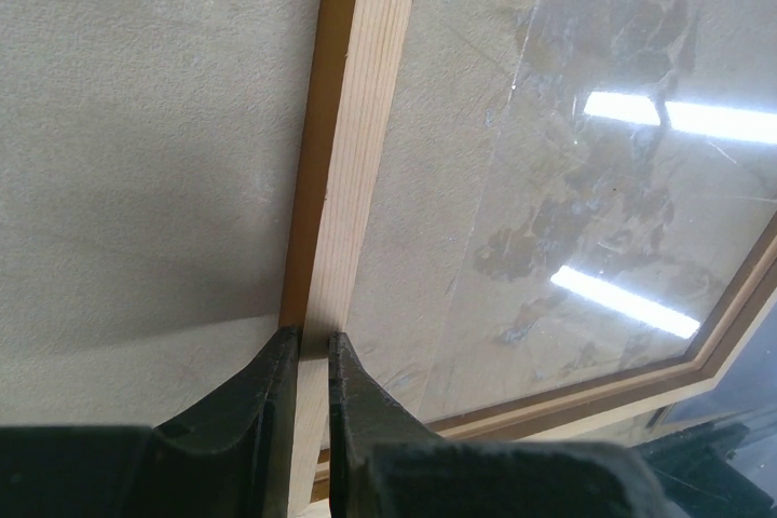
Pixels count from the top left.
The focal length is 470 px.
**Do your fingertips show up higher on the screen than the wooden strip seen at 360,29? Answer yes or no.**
No.

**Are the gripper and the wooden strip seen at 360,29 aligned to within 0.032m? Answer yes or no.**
No.

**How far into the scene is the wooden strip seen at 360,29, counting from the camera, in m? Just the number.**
0.115

